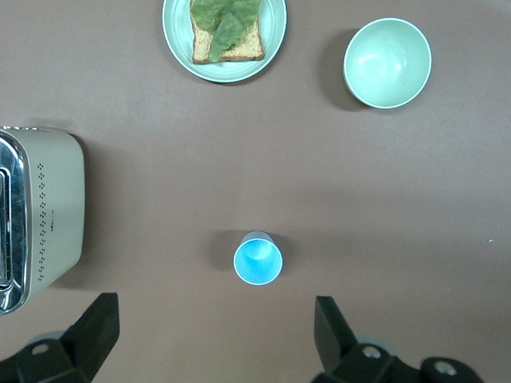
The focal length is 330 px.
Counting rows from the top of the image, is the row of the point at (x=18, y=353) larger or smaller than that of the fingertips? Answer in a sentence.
The row number is larger for the point at (x=18, y=353).
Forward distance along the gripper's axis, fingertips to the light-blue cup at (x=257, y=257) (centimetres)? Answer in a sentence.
The approach-axis offset between the TCP and the light-blue cup at (x=257, y=257) is 42.6 centimetres.
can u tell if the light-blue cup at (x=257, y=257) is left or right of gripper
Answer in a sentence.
Horizontally, the light-blue cup at (x=257, y=257) is offset from the gripper to the right.
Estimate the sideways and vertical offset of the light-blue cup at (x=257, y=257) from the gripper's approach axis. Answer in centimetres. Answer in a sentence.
To line the gripper up with the light-blue cup at (x=257, y=257) in its own frame, it should move 4.4 centimetres to the right and 10.1 centimetres down.
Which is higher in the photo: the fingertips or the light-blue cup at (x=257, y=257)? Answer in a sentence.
In the photo, the light-blue cup at (x=257, y=257) appears higher than the fingertips.
